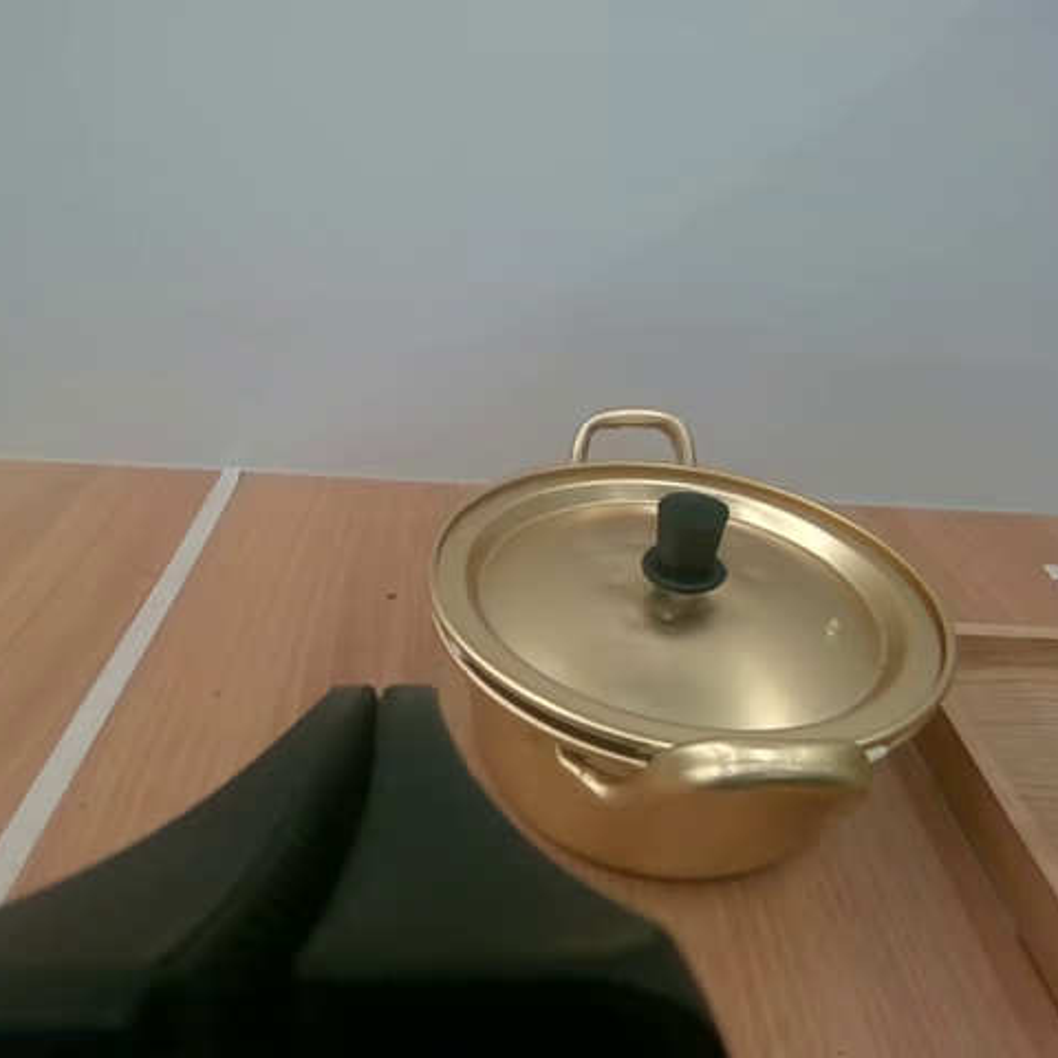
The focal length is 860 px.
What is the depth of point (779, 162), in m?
0.41
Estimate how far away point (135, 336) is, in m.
0.46
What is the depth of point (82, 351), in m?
0.47
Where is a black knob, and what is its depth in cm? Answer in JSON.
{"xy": [688, 543], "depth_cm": 27.6}
